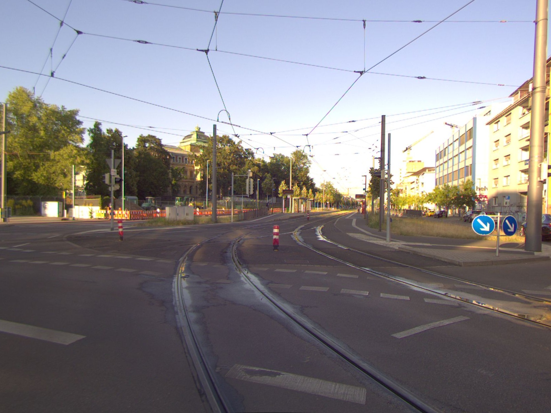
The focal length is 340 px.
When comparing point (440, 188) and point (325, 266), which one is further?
point (440, 188)

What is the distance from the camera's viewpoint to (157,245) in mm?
11443

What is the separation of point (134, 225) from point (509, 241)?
19979mm

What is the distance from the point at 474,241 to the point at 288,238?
7950mm

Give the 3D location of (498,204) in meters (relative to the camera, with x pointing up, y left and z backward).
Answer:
(0.25, -32.41, -49.70)

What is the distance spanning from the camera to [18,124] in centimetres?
6315

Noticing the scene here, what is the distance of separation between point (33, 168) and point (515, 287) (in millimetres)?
73480

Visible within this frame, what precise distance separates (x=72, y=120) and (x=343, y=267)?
72420 mm

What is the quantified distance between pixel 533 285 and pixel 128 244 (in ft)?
37.0

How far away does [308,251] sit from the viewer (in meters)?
10.6

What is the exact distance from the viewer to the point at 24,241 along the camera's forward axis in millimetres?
12139

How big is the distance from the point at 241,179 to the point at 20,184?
4834cm

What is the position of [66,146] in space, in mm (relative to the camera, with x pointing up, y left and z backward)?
(9757, 35637, -57590)

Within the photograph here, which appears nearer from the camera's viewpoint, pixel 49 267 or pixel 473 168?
pixel 49 267

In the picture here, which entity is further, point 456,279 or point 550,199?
point 550,199

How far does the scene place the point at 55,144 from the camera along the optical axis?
209 ft

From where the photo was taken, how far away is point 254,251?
10515 mm

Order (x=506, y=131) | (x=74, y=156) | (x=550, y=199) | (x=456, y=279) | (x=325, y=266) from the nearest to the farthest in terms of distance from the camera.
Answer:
(x=456, y=279) < (x=325, y=266) < (x=550, y=199) < (x=506, y=131) < (x=74, y=156)

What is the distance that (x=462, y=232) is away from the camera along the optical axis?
18.9 meters

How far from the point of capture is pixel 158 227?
1937cm

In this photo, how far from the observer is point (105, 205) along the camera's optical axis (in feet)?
134

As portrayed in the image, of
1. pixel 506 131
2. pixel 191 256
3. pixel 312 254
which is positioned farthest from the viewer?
pixel 506 131

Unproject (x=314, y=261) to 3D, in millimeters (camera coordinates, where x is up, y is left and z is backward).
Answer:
(-1361, -996, -8648)
